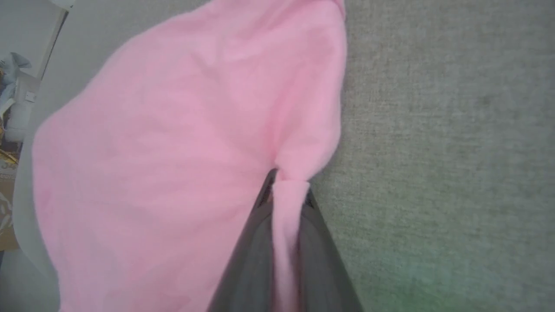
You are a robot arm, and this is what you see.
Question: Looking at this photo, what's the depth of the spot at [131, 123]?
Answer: 6.4 inches

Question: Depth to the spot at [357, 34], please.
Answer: 4.2 inches

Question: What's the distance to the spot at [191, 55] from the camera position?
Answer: 5.9 inches

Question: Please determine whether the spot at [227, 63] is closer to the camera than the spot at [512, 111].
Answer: no

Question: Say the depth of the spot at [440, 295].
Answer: 3.1 inches

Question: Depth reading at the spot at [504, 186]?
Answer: 2.9 inches

